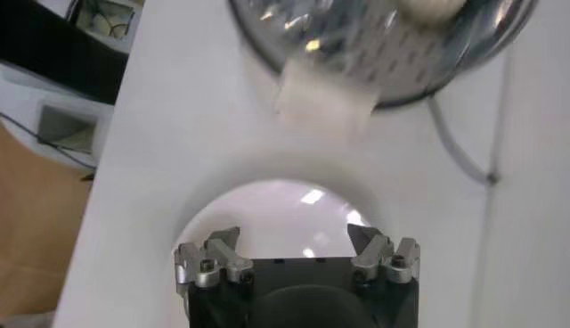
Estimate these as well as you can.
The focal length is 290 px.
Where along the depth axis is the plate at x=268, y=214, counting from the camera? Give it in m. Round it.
The plate at x=268, y=214 sits about 0.42m away.

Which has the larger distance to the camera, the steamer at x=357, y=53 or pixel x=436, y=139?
The more distant is pixel x=436, y=139.

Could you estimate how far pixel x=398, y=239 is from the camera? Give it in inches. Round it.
18in, roughly.

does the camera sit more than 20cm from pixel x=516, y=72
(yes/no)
yes

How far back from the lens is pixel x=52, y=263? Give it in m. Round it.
That's 1.08m.

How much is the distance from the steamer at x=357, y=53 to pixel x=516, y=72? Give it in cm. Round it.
It's about 37cm.

